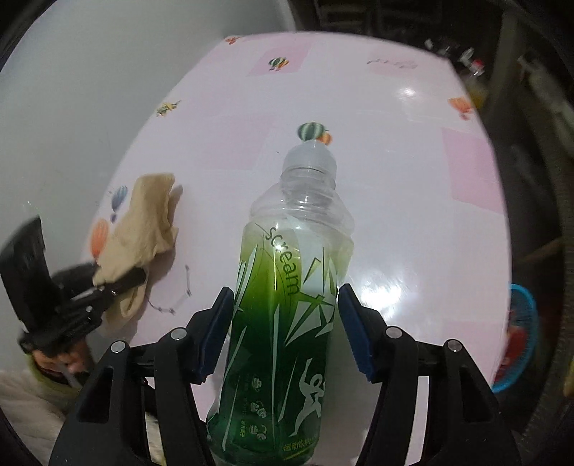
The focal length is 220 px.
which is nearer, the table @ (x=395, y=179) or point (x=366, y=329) point (x=366, y=329)
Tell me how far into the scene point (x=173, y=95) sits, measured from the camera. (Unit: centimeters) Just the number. 37.0
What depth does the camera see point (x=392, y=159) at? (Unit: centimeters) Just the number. 19.1
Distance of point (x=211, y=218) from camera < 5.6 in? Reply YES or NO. NO.
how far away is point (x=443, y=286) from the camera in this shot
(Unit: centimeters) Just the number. 14.2
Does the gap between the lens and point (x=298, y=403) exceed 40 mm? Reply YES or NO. YES.
